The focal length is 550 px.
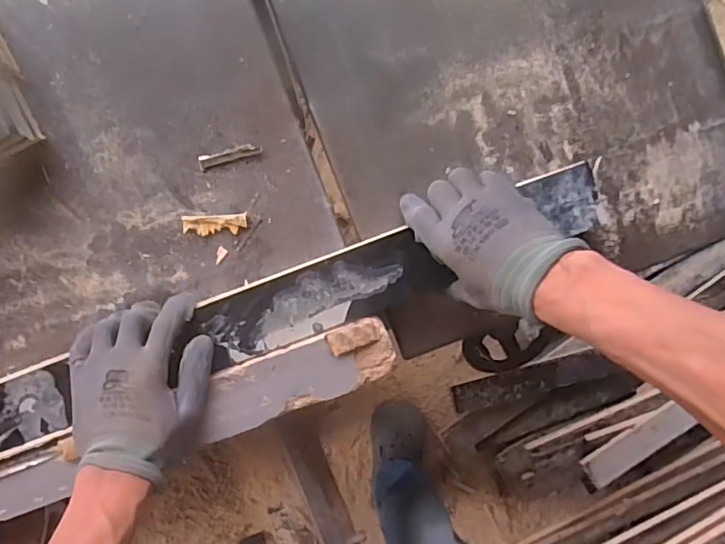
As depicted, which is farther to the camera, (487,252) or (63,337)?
(63,337)

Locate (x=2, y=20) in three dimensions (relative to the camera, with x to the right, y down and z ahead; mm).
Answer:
(-347, -242, 489)

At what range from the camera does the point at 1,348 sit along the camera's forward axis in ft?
1.706

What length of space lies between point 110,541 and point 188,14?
454mm

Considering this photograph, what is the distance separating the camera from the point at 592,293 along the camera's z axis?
0.403 m

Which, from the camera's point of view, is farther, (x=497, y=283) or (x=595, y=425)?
(x=595, y=425)

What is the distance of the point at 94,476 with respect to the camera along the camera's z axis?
425 mm

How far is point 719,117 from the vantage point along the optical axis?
0.593m

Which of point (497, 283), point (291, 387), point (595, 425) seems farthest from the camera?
point (595, 425)

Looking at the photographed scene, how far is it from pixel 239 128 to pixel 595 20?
0.361m

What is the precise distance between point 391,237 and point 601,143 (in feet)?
0.755

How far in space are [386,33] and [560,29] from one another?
0.559 feet

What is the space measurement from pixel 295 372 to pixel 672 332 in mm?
286

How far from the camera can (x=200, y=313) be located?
496 mm

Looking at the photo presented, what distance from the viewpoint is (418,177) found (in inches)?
21.72

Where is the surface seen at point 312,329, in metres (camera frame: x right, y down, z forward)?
(-0.048, 0.052, 0.508)

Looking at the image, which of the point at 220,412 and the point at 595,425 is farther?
the point at 595,425

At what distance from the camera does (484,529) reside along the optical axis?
1.433m

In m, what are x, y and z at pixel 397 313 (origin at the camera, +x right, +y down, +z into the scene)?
(0.032, 0.042, 0.567)

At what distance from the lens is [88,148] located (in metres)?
0.509

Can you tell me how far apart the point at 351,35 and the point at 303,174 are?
0.464ft

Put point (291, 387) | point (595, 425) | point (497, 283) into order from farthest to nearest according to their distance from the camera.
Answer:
point (595, 425) → point (291, 387) → point (497, 283)

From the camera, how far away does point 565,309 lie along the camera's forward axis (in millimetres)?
413
